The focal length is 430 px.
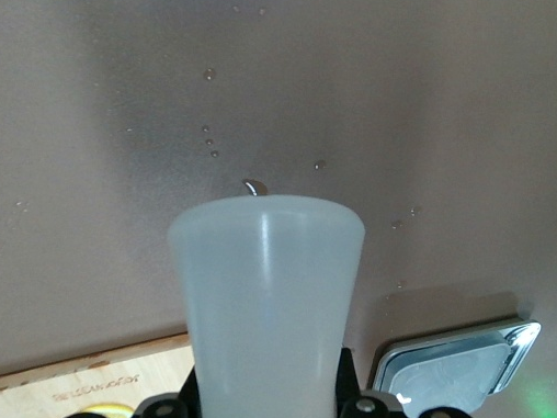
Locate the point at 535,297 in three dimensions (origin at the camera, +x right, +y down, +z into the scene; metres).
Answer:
(0.301, 0.104, 0.475)

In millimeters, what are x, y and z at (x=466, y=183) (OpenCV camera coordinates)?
(158, -21, 347)

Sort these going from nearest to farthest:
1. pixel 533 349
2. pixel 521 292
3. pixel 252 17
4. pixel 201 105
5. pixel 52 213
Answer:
pixel 252 17
pixel 201 105
pixel 52 213
pixel 521 292
pixel 533 349

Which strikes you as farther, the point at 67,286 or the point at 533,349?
the point at 533,349

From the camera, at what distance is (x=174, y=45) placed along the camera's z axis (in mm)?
239

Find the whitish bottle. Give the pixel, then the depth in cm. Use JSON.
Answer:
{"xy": [266, 300], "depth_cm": 11.8}

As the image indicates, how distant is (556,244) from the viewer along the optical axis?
42.5 cm

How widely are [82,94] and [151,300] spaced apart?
0.559 ft

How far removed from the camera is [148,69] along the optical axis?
0.244 meters

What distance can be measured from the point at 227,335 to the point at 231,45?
0.590ft

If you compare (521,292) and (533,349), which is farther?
(533,349)

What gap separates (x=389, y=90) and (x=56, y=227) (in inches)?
9.50

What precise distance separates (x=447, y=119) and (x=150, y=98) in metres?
0.206

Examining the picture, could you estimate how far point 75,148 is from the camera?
0.262 metres

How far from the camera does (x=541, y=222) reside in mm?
398

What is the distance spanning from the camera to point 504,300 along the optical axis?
46.3cm

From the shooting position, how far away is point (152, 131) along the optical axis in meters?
0.265

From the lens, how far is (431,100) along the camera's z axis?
0.294 m
